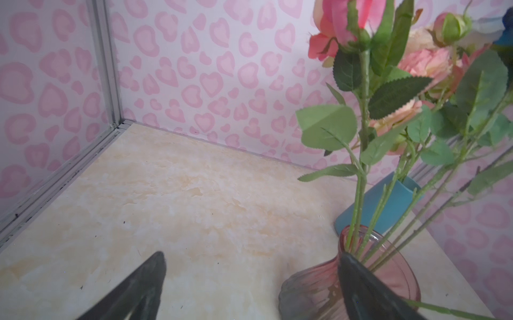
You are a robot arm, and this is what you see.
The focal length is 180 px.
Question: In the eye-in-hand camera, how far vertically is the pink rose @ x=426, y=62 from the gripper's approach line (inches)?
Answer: up 3.5 in

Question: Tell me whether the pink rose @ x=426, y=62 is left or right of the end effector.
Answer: right

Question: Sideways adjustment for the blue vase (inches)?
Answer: right 13.1 in

